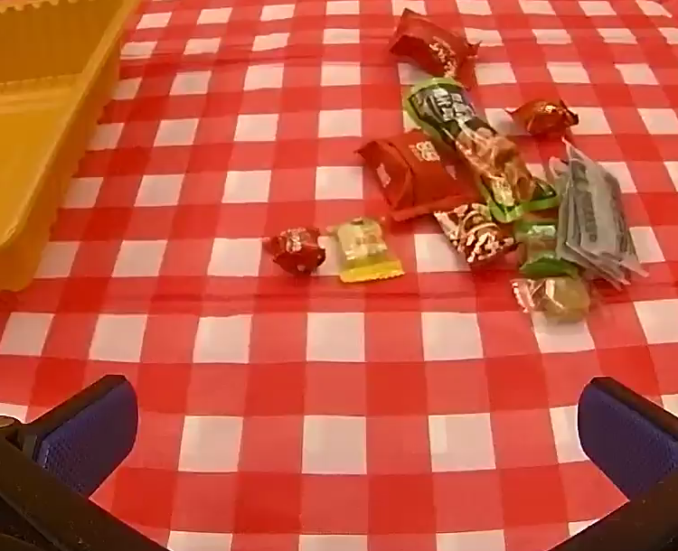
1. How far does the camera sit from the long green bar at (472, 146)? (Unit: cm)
37.3
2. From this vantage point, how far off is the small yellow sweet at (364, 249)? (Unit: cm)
34.5
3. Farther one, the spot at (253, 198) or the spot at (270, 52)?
spot at (270, 52)
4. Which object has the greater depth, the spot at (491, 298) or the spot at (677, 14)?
spot at (677, 14)
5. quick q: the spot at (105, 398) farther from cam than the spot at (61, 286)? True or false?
False.
